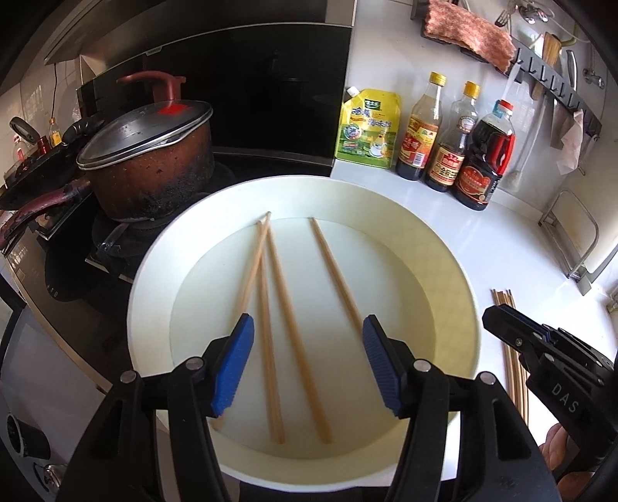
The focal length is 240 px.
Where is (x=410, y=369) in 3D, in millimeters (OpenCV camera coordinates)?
(36, 39, 72)

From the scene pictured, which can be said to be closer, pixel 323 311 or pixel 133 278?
pixel 323 311

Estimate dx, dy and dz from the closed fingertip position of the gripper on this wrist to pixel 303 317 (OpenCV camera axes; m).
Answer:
(-0.004, 0.018, 0.078)

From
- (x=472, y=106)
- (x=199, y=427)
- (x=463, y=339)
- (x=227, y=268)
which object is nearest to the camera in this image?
(x=199, y=427)

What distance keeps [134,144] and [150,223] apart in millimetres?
117

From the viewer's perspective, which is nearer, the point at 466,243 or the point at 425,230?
the point at 425,230

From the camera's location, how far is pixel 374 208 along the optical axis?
0.264 meters

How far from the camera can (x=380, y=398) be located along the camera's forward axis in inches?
6.44

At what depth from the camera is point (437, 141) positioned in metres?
0.398

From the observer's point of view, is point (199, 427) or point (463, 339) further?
point (463, 339)

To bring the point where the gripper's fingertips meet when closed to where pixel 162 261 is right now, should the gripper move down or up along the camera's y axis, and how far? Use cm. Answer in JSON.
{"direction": "up", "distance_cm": 3.3}

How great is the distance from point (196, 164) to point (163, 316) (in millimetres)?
172

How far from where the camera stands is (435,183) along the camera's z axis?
1.444 ft

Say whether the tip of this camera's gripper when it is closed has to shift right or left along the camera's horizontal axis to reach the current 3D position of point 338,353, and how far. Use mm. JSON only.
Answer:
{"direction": "right", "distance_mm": 26}

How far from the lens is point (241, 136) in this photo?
17.81 inches

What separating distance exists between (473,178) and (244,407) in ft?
1.761

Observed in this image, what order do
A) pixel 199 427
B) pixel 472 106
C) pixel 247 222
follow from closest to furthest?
pixel 199 427
pixel 247 222
pixel 472 106

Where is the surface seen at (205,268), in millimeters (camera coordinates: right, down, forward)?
(-109, 10, 234)

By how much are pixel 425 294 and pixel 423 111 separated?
35.6 cm

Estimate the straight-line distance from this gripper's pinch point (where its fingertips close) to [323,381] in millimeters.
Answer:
76

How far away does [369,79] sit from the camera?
1.237ft

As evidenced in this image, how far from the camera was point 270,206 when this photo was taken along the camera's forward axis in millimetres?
275

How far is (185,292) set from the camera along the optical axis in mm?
213

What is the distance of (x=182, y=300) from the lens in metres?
0.207

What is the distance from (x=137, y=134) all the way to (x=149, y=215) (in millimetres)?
95

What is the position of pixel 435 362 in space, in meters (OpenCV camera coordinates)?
(0.117, 0.095, 0.181)

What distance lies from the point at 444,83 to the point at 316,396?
578 millimetres
